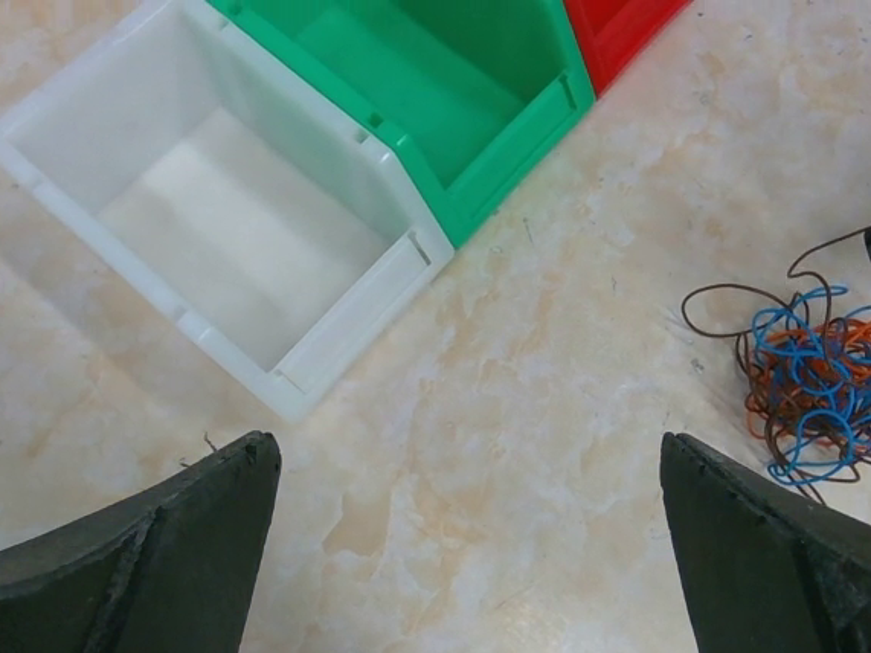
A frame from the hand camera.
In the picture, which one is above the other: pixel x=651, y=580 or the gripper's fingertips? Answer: The gripper's fingertips
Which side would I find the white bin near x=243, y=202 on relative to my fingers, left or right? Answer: Left
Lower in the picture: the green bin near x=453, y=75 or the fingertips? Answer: The fingertips
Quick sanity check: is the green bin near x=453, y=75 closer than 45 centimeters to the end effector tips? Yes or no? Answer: Yes
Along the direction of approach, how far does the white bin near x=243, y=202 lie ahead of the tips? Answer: ~226 millimeters
